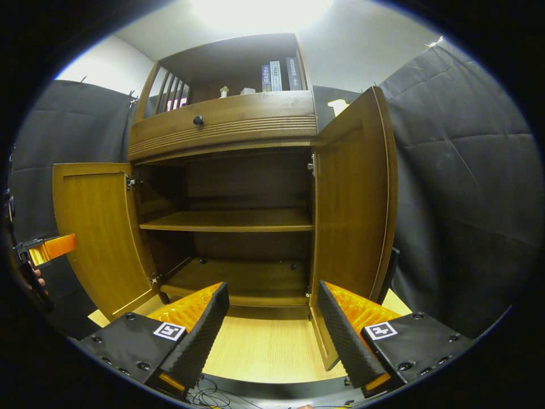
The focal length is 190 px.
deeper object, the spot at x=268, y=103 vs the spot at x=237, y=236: the spot at x=237, y=236
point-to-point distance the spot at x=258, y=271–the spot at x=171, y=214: 42 cm
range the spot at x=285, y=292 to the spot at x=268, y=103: 59 cm
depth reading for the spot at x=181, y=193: 70 cm
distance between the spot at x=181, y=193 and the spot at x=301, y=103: 60 cm
